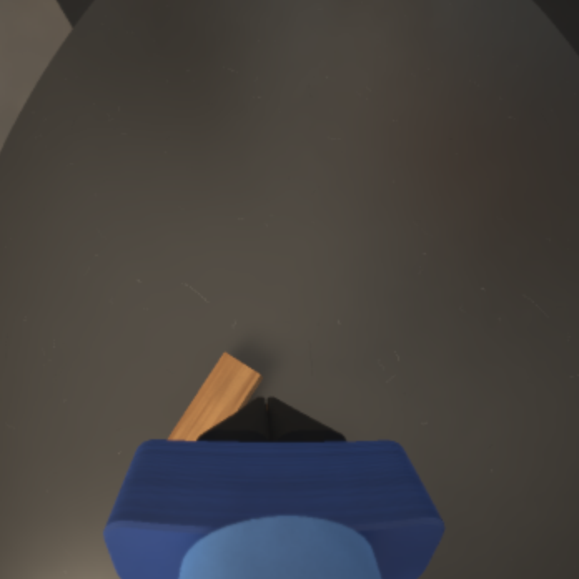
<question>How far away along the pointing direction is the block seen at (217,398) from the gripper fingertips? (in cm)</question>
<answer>4.7 centimeters</answer>
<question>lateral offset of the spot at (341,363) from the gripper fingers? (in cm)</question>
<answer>5.5 centimeters to the right</answer>
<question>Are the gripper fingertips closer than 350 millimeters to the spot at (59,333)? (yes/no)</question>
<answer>yes</answer>
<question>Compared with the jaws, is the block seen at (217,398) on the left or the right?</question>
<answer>left</answer>
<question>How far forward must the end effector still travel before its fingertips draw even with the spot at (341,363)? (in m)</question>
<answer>0.063 meters</answer>
